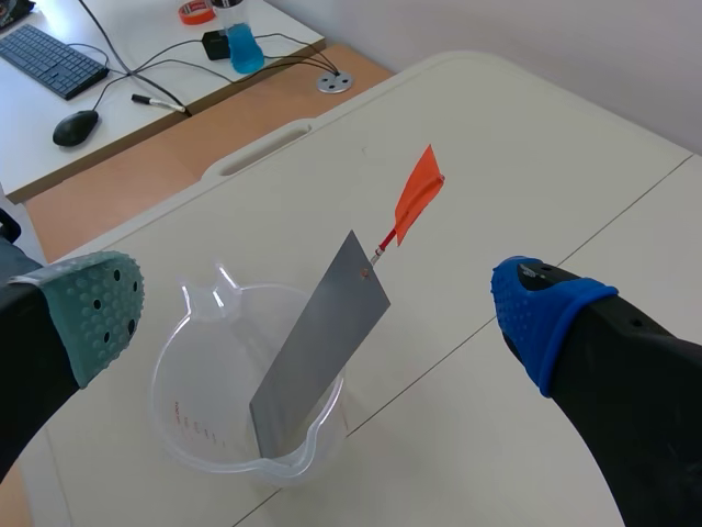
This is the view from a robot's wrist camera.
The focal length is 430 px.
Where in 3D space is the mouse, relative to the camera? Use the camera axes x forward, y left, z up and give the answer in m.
[0.819, 0.541, 0.259]
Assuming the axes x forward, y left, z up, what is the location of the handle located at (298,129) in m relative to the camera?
[0.455, 0.062, 0.140]
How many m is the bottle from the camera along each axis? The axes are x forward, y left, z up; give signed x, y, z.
[0.896, 0.231, 0.422]
